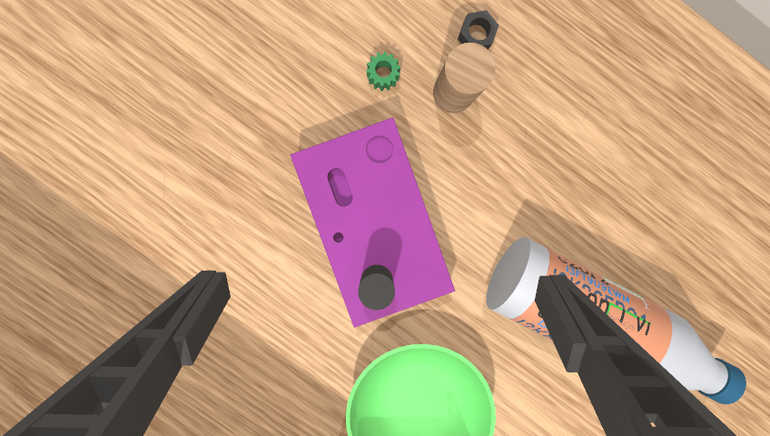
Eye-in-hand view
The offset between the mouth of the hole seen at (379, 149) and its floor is 0.3 centimeters.
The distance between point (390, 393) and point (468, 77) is 24.7 centimeters.
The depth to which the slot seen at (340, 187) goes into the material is 1.0 centimeters.
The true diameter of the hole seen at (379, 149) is 2.0 centimeters.
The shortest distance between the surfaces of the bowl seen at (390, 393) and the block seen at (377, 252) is 2.5 centimeters.
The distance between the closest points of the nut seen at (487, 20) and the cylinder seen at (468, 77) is 1.6 centimeters.
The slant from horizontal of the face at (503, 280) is 90°.
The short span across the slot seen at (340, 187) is 1.3 centimeters.
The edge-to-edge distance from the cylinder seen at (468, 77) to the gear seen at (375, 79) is 2.8 centimeters.
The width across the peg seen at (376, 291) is 2.4 centimeters.
